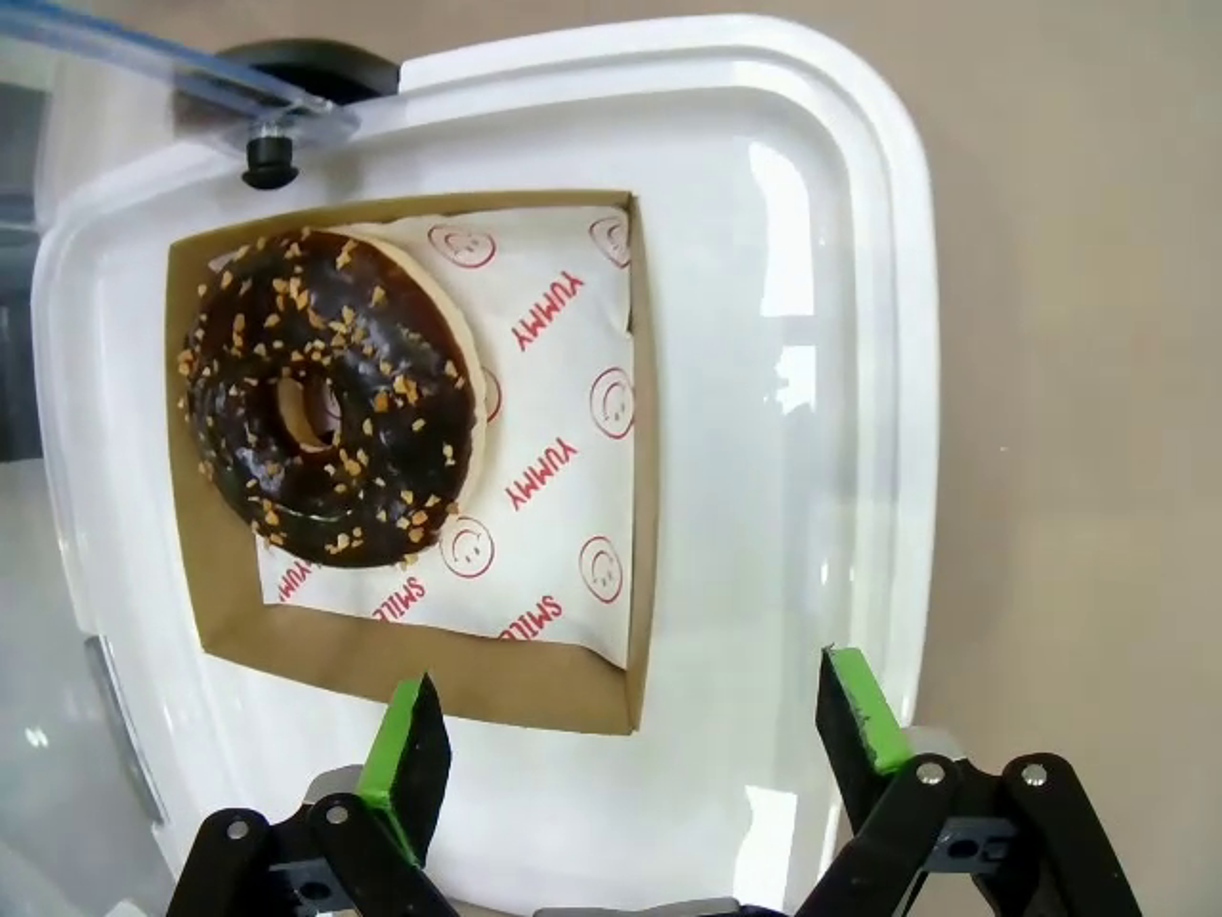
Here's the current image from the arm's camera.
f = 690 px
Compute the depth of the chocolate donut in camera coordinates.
18.3 centimeters
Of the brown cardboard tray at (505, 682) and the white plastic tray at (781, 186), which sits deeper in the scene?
the brown cardboard tray
